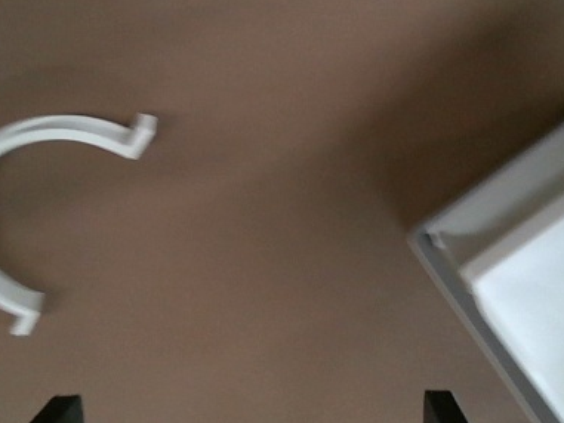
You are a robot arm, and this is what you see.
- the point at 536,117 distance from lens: 46.4 centimetres.
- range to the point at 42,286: 45.0 centimetres.
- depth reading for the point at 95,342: 48.8 centimetres.
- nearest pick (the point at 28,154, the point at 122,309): The point at 28,154.
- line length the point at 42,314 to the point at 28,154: 14.0 centimetres.
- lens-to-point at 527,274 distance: 41.0 centimetres.
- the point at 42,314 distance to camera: 46.3 centimetres.
